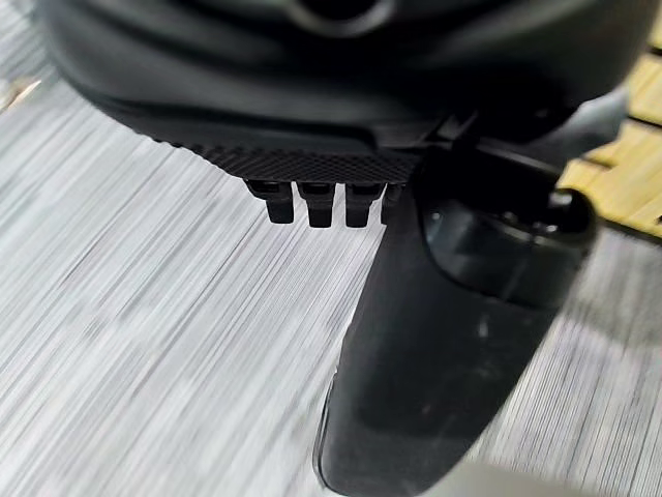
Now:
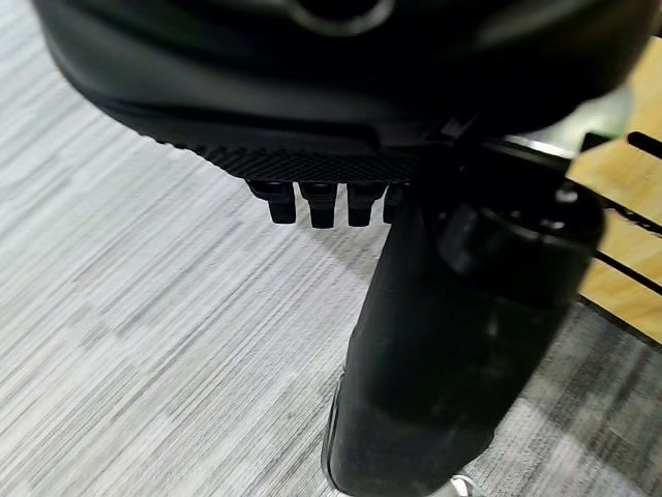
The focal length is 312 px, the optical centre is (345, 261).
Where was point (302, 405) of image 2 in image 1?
[314, 337]
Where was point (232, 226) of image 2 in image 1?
[217, 200]
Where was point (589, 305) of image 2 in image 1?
hidden
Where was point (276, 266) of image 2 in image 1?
[267, 227]
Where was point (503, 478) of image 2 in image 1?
hidden
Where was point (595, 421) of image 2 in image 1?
hidden
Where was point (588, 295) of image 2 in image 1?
hidden
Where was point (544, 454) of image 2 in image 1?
hidden
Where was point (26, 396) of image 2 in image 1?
[38, 392]
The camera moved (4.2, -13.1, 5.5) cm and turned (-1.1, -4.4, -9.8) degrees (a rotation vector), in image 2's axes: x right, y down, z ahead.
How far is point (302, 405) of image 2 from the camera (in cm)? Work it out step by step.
In image 1: (314, 337)
Lens distortion: small
Corrected for the turn = (314, 337) rotated by (1.1, 4.4, 9.8) degrees = (326, 326)
Parallax in y = 326 - 405 = -79 px
Pixels from centre = 326 - 261 = 65 px
Depth = (focal length * move down - pixels from centre * move ahead) / parallax = (312 * (-13.1) - 65 * 5.5) / (-79) = (-4087.2 - 357.5) / (-79) = -4444.7 / (-79) = 56.3 cm
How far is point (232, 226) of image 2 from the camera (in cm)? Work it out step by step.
In image 1: (217, 200)
Lens distortion: small
Corrected for the turn = (217, 200) rotated by (1.1, 4.4, 9.8) degrees = (256, 177)
Parallax in y = 177 - 226 = -49 px
Pixels from centre = 177 - 261 = -84 px
Depth = (focal length * move down - pixels from centre * move ahead) / parallax = (312 * (-13.1) - (-84) * 5.5) / (-49) = (-4087.2 - (-462)) / (-49) = -3625.2 / (-49) = 74.0 cm
